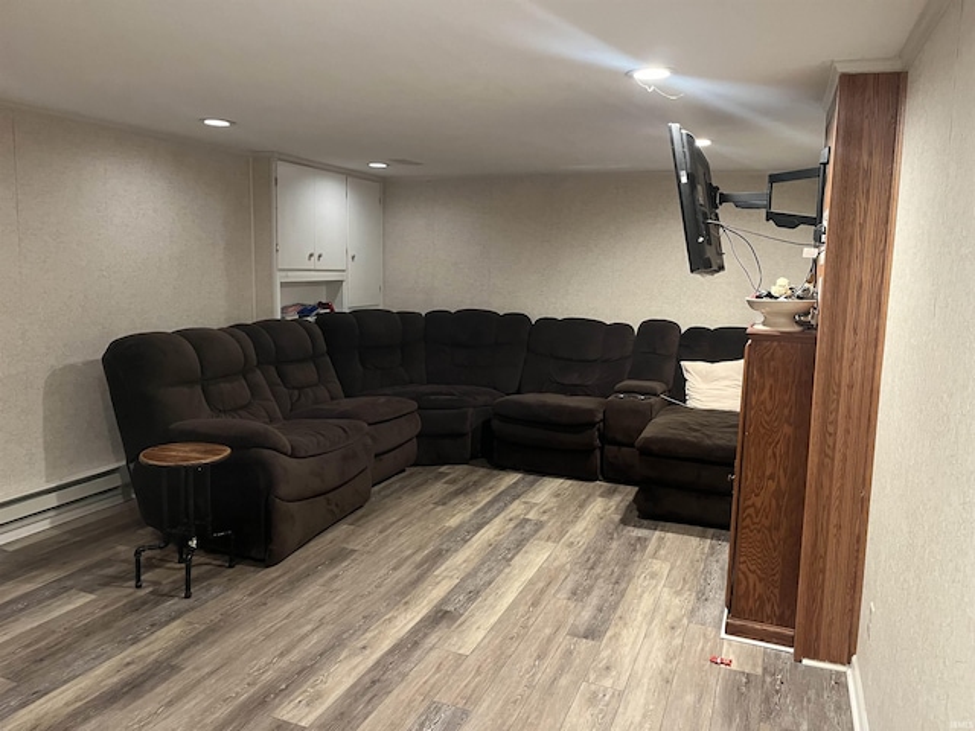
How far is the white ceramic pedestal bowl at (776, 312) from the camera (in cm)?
277.7
